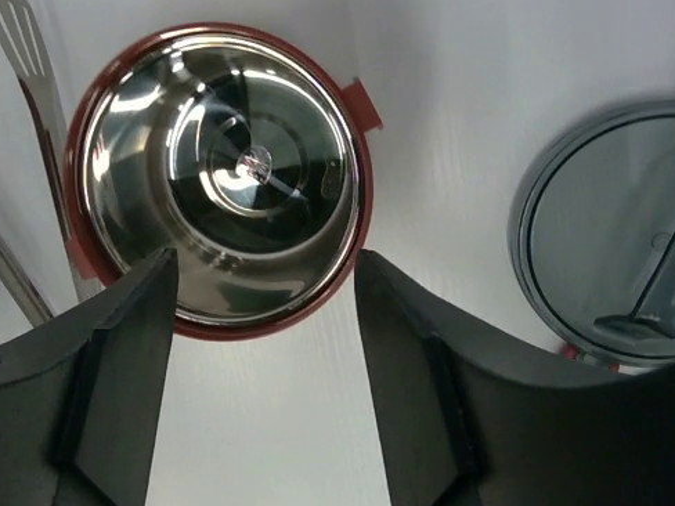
Should the camera pan left to bring the grey round lid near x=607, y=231 to the centre of the shot? Answer: no
If this photo were rotated a quarter turn anticlockwise, which part would the grey round lid end up in, bottom or top? Answer: top
